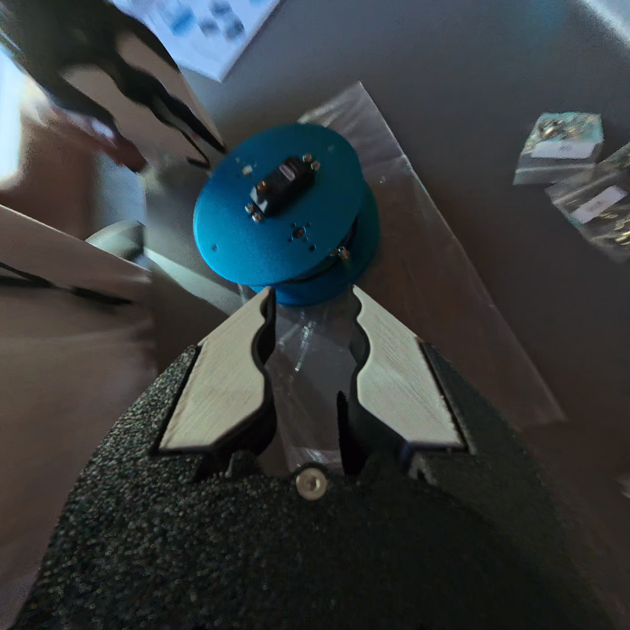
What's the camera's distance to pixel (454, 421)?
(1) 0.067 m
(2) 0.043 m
(1) 0.067 m
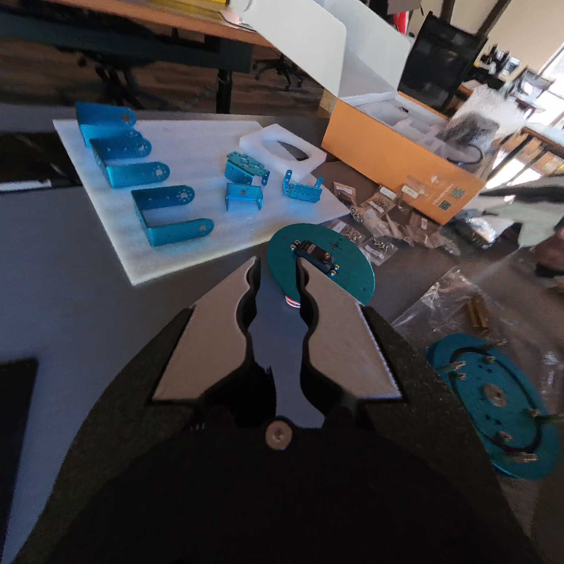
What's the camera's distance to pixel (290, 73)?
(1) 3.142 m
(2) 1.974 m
(1) 3.142 m
